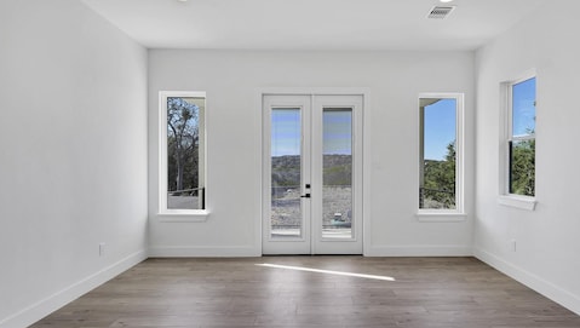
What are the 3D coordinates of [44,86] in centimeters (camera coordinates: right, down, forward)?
(-193, -61, 313)

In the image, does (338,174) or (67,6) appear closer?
(67,6)

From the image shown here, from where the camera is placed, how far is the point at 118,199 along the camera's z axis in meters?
4.33

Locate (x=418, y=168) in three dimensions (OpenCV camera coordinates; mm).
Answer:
(1678, 61, 4933)

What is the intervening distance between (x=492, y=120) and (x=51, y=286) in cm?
470

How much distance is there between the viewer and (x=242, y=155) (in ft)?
16.5

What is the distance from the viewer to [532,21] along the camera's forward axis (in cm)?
355

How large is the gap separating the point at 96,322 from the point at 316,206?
2.80 metres

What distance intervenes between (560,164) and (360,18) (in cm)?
227

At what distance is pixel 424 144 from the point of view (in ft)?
16.7

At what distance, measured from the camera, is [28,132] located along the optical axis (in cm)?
297

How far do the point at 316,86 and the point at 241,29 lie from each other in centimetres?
127

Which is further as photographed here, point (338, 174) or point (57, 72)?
point (338, 174)

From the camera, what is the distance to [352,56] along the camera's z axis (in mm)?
4946

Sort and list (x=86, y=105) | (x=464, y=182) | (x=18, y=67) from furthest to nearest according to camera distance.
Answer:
(x=464, y=182) > (x=86, y=105) > (x=18, y=67)

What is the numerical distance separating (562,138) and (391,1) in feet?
6.23

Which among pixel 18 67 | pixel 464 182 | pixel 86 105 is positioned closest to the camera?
pixel 18 67

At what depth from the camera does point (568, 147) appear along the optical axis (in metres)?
3.09

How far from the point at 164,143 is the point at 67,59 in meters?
1.90

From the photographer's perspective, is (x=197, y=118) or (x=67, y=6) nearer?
(x=67, y=6)

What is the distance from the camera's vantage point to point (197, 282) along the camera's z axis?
13.1ft

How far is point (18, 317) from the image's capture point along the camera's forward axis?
289cm

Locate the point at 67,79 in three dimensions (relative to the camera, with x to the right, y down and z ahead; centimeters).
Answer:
(-191, -73, 342)
